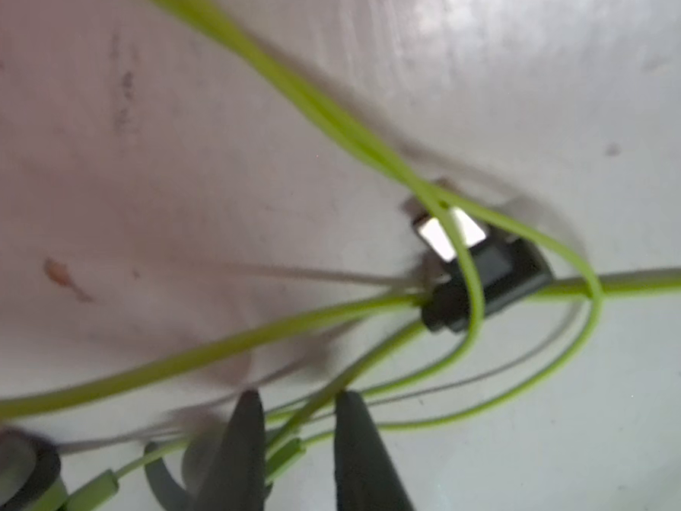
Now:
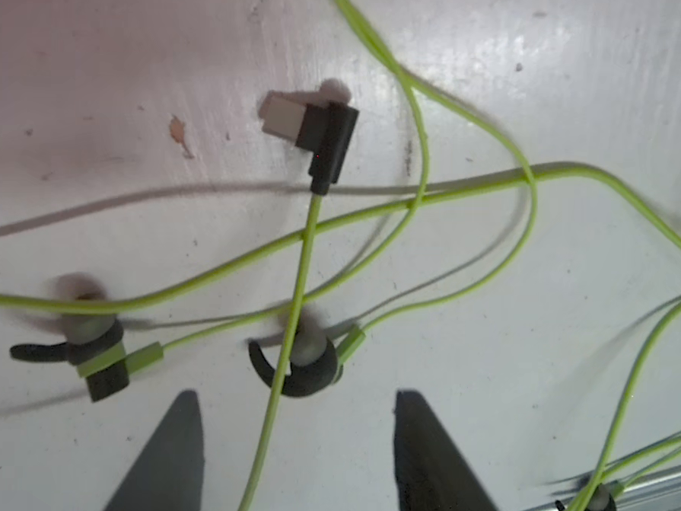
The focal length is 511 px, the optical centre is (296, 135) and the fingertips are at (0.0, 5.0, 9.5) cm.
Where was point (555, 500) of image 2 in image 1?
out of view
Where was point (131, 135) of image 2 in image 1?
out of view
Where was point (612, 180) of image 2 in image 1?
out of view
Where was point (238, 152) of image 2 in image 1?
[157, 290]
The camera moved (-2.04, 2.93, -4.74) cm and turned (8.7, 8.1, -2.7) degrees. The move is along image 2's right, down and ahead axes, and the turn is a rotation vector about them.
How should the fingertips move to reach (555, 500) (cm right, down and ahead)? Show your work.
Same point in image 1: out of view, so can't triangulate
Depth ≈ 24.2 cm
Right of the camera ≈ 12.3 cm
Down from the camera ≈ 16.2 cm
Offset = (right, down, depth) − fingertips = (12.3, 16.2, 24.2) − (0.0, 5.0, 9.5) = (12.3, 11.2, 14.7) cm
Between the fingers? no
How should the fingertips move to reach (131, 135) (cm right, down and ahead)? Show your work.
Same point in image 1: out of view, so can't triangulate
Depth ≈ 11.3 cm
Right of the camera = (x − centre x) × depth / focal length = (131 − 296) × 11.3 / 511 = -3.6 cm
Down from the camera = (y − centre y) × depth / focal length = (135 − 135) × 11.3 / 511 = 0.0 cm
Offset = (right, down, depth) − fingertips = (-3.6, 0.0, 11.3) − (0.0, 5.0, 9.5) = (-3.6, -5.0, 1.8) cm
Between the fingers? no
